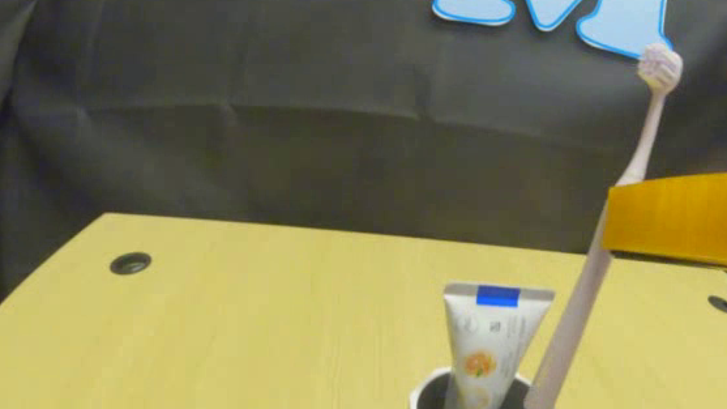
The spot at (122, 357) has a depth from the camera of 32.5 cm.
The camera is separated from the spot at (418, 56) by 54.9 cm.
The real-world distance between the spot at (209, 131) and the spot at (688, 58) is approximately 76.6 cm.
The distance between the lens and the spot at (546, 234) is 61.9 cm.
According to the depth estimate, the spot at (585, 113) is 54.6 cm from the camera.
